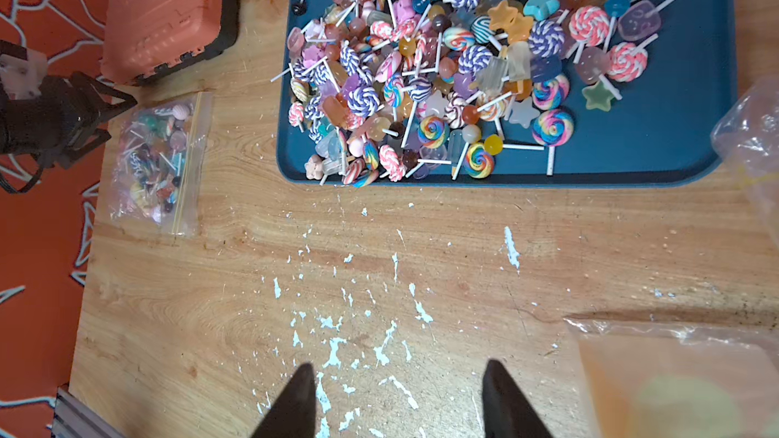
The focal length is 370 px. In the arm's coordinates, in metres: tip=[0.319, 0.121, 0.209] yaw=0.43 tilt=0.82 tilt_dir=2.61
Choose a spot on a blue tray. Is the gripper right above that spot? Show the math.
Blue tray: at (645, 143)
Where the gripper would land: (549, 296)
Error right in the picture ≈ 0.065 m
Error up in the picture ≈ 0.092 m
Picture right, in the arm's axes = (cos(yaw), sin(yaw)) = (cos(0.43), sin(0.43)) = (0.909, 0.417)
Picture up, in the arm's axes = (-sin(yaw), cos(yaw)) = (-0.417, 0.909)
Move = error right × picture right + error up × picture up = 0.065 × (0.909, 0.417) + 0.092 × (-0.417, 0.909) = (0.021, 0.111) m
Target = tip + move = (0.319, 0.121) + (0.021, 0.111) = (0.340, 0.232) m
Length of the move = √(0.021² + 0.111²) = 0.113 m
Lined up (within 0.02 m)? 0.113 ≥ 0.02, so no
